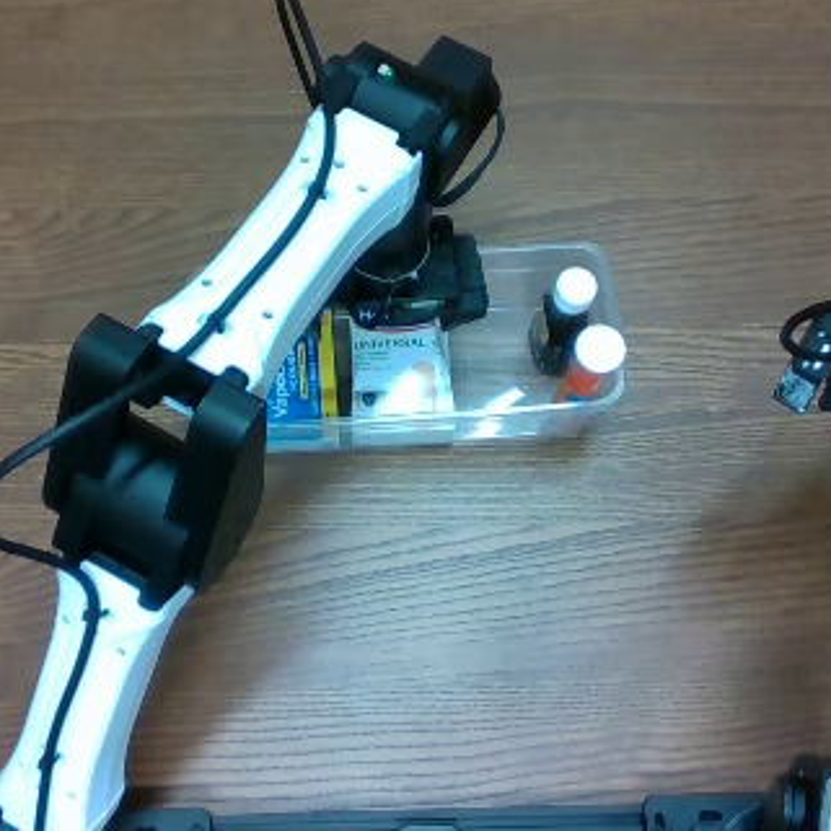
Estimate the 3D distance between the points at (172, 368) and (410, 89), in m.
0.21
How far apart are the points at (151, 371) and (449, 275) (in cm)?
29.3
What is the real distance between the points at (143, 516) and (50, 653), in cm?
11.4
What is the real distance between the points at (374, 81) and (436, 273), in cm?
19.2
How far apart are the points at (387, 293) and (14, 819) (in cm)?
38.7
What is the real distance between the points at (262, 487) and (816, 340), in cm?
35.4
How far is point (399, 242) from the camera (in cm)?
72.7
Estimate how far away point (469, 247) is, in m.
0.84
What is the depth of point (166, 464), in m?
0.57
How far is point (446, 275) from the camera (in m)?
0.80
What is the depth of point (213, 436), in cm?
51.5
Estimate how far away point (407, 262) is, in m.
0.75
